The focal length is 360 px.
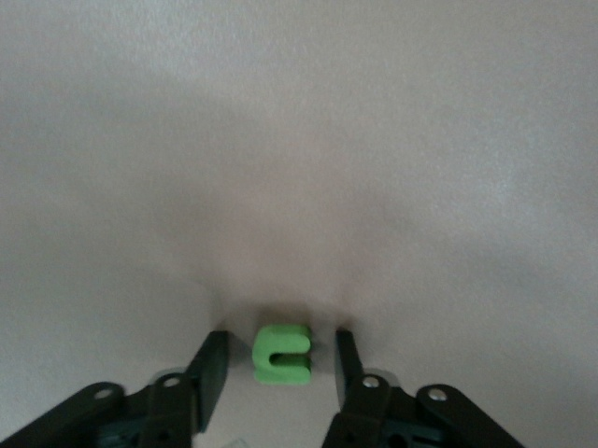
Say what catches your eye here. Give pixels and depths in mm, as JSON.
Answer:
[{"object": "green letter", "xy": [280, 357], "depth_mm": 150}]

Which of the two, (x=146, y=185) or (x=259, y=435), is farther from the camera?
(x=259, y=435)

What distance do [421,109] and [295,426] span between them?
0.142 m

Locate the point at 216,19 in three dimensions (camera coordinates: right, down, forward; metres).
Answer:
(-0.031, -0.075, 0.128)

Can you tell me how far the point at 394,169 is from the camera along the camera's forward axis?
0.137 meters

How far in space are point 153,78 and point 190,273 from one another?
75 mm

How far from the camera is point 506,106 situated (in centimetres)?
13.1

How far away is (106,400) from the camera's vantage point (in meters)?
0.105

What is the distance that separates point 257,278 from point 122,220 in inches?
2.29

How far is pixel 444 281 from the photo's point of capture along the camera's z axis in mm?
145

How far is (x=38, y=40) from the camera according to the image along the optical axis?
0.430ft

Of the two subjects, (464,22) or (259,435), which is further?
(259,435)

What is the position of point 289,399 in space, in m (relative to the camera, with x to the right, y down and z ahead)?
(-0.006, 0.075, 0.157)

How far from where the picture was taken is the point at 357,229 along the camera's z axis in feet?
0.465

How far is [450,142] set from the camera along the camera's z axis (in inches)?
5.29

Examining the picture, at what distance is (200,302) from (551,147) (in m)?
0.149

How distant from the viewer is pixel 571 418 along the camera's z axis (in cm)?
15.5
